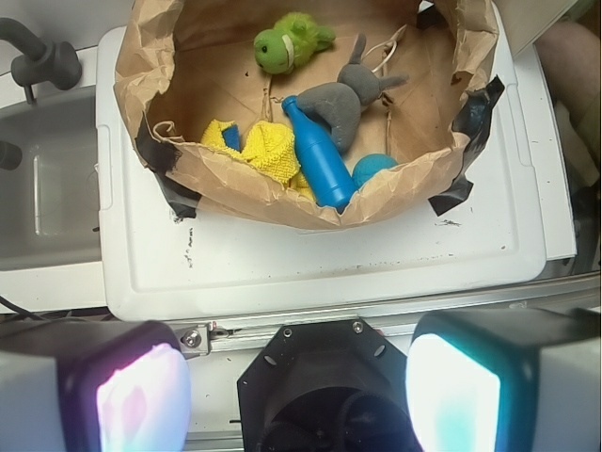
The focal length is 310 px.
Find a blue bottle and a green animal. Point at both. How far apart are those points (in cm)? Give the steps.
Blue bottle: at (315, 156), depth ≈ 24.9 cm
Green animal: at (287, 45), depth ≈ 25.2 cm
Gap in the image plane ≈ 9.7 cm
Depth gap = 25.2 − 24.9 = 0.3 cm
Straight-line distance = √(gap in the image plane² + depth gap²) = √(9.7² + 0.3²) = 9.7 cm
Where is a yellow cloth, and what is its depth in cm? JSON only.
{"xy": [263, 149], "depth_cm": 24.3}
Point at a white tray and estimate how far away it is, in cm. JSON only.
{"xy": [309, 267], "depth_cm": 27.0}
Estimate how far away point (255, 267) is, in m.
0.27
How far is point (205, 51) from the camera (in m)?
0.29
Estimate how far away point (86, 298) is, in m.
0.30
